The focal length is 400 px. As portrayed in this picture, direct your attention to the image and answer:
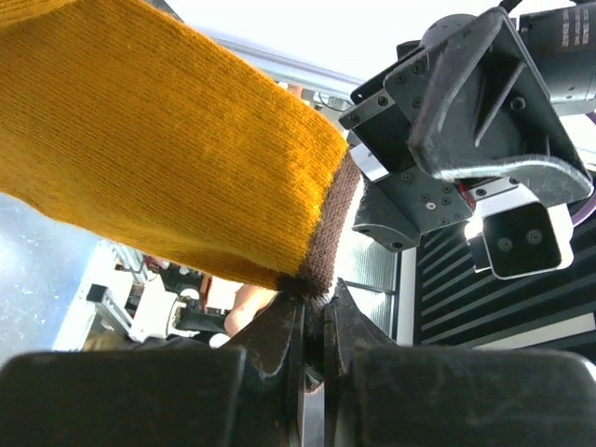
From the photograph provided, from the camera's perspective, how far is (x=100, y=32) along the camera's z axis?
10.3cm

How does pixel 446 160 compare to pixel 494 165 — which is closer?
pixel 446 160

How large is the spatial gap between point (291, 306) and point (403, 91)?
0.141 meters

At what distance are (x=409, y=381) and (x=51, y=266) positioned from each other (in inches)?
24.73

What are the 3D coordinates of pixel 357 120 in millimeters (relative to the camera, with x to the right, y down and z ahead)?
(34, -59, 229)

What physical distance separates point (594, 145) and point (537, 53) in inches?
26.76

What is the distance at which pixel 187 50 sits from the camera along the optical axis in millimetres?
103

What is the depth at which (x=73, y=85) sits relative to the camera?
104mm

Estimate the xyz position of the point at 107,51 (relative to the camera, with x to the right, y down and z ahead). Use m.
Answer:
(-0.048, -0.043, 0.103)

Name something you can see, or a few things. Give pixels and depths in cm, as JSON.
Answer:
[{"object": "mustard sock", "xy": [139, 158], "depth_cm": 10.6}]

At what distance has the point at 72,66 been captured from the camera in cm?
10.3

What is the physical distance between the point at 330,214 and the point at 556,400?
0.085m

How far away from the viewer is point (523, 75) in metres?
0.164

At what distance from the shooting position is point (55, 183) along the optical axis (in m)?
0.113

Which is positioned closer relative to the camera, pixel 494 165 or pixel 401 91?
pixel 494 165

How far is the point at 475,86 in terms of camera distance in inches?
6.10

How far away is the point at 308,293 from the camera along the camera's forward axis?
4.35 inches

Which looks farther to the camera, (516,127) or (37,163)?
(516,127)
